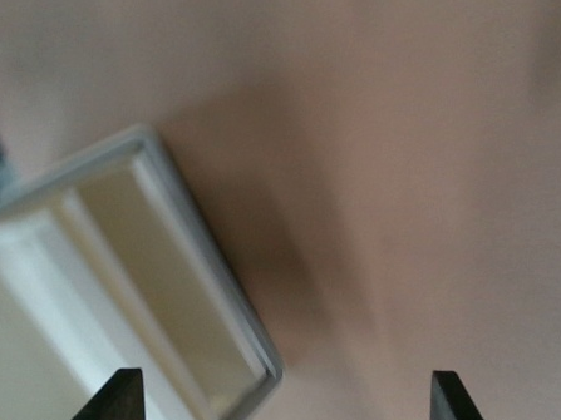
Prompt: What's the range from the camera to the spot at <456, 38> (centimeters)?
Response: Maybe 21.0 cm.

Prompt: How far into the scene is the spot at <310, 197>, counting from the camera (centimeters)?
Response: 33.1 cm, roughly.

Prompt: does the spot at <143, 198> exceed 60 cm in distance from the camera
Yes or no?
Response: No.

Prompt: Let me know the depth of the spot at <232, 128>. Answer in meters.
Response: It's 0.352 m away.

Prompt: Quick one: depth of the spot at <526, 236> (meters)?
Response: The depth is 0.234 m.

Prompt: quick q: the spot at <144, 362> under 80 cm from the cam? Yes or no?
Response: Yes.

